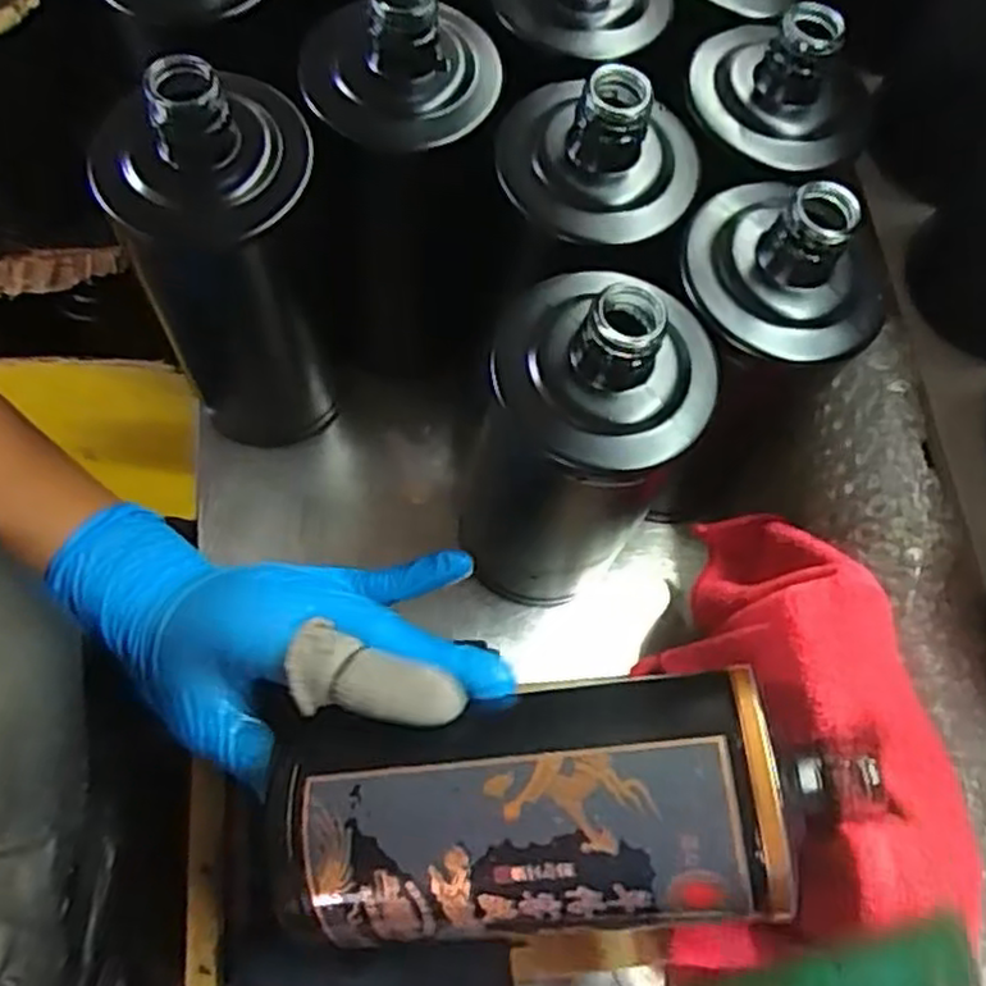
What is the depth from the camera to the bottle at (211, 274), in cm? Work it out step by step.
Edges: (150, 64), (333, 417)
True span across the view ≈ 17.4 cm
Span in the image = √((333 − 150)² + (417 − 64)²) = 398 px
Focal length ≈ 860 px
Distance from the camera = focal length × true span / span in the image = 860 × 17.4 / 398 = 37.6 cm
